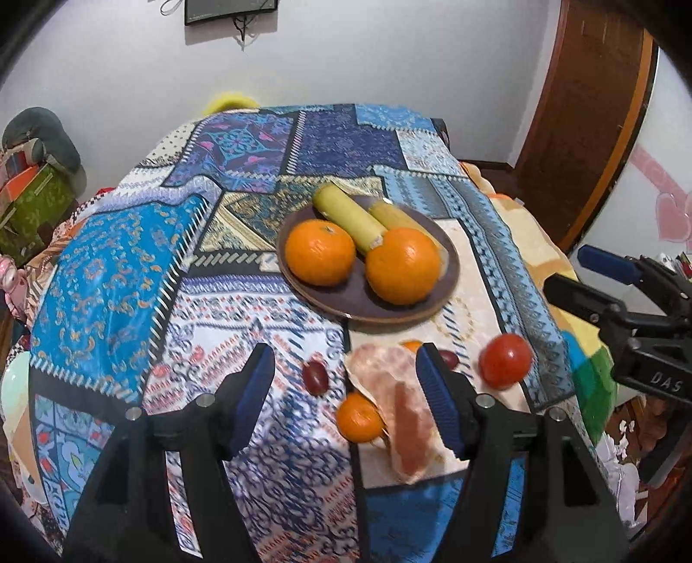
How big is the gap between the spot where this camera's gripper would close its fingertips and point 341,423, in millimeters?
65

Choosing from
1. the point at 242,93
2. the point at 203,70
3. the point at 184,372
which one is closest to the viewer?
the point at 184,372

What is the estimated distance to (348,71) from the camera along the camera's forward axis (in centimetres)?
100.8

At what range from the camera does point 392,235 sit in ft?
0.704

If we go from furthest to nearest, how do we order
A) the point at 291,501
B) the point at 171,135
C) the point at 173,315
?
the point at 171,135 > the point at 173,315 > the point at 291,501

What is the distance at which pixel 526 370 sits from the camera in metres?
0.181

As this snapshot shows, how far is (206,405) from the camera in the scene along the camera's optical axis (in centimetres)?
6.9

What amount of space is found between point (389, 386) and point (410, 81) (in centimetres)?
152.6

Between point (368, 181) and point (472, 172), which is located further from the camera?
point (472, 172)

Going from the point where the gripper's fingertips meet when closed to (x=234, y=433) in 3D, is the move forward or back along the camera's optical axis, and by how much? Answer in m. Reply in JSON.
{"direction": "back", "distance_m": 0.065}

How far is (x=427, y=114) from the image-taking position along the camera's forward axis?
1.322 metres

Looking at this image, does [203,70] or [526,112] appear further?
[526,112]

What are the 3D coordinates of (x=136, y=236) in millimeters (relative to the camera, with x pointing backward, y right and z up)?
(-237, -246, 50)

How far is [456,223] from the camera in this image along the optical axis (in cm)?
33.7

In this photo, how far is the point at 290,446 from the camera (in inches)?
6.13

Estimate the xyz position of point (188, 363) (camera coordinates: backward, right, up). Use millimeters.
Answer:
(-189, -133, -71)

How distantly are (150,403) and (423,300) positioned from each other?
24.8 cm

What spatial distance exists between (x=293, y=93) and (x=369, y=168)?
97.4 centimetres

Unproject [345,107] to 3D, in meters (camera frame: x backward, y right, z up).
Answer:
(-0.524, -0.002, 0.396)

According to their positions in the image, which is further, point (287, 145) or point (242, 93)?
point (242, 93)

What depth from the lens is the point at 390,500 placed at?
5.17 inches

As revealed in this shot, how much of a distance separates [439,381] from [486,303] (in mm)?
212

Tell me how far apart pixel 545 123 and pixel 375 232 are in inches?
83.39

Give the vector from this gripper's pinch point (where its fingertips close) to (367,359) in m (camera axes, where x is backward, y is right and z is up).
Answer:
(-0.035, 0.014, -0.016)

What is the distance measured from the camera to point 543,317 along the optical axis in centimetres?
25.1

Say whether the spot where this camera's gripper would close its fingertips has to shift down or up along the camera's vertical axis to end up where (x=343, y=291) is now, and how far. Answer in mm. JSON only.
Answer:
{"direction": "up", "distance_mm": 24}

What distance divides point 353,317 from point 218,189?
0.265 meters
